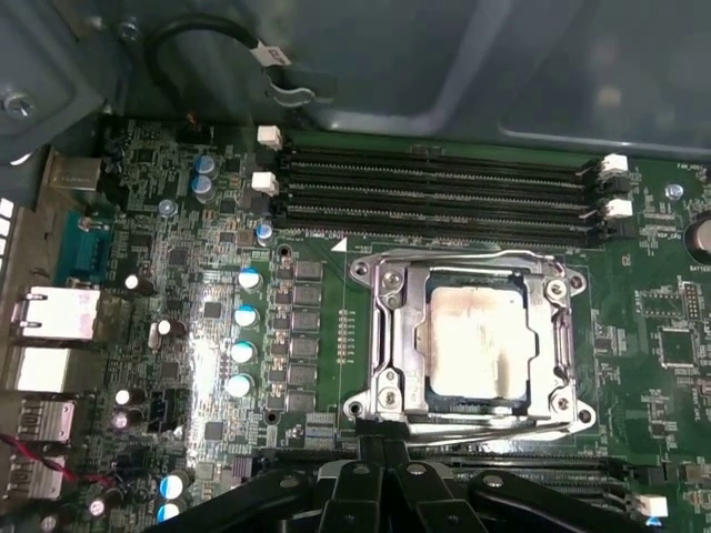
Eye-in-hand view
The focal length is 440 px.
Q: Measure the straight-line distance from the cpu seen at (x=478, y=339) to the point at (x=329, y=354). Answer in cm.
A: 6.1 cm or so.
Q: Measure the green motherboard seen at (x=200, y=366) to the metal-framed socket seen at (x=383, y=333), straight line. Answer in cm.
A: Somewhere around 7.4 cm.
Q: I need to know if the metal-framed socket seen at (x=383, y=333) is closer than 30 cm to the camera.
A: yes
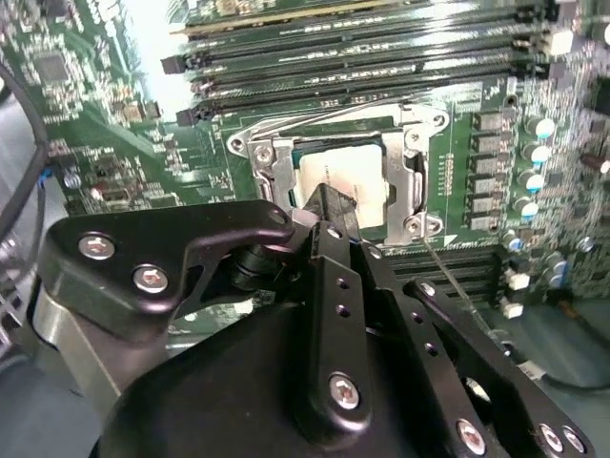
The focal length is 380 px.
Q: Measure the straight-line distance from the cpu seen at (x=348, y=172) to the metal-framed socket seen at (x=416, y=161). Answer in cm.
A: 3.5 cm or so.
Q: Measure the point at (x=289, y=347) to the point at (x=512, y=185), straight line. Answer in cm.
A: Somewhere around 16.3 cm.
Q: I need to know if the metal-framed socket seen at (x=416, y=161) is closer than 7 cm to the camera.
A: no
